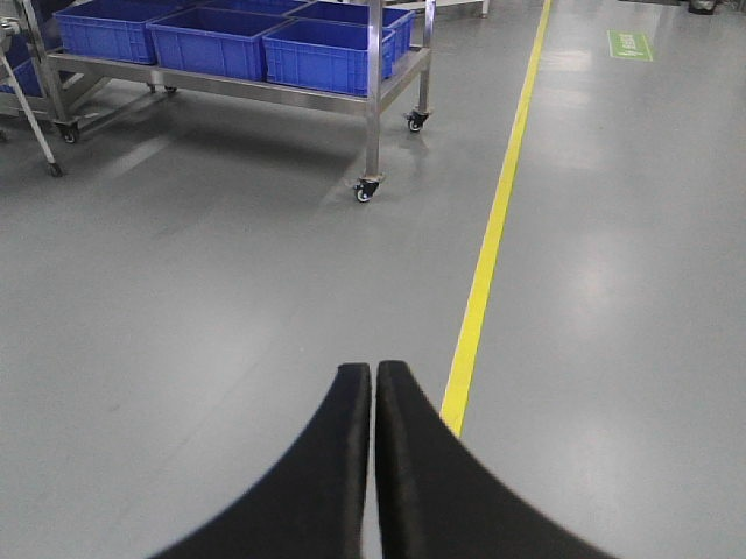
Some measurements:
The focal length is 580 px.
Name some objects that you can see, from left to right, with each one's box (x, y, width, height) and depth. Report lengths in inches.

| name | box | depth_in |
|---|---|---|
| metal rolling cart | [0, 0, 436, 203] | 105.6 |
| blue plastic crate | [0, 59, 42, 38] | 101.6 |
| metal rolling cart | [0, 0, 108, 143] | 101.5 |
| blue plastic crate | [55, 0, 129, 64] | 91.9 |
| blue plastic crate | [147, 8, 141, 72] | 85.6 |
| blue plastic crate | [263, 20, 131, 75] | 81.9 |

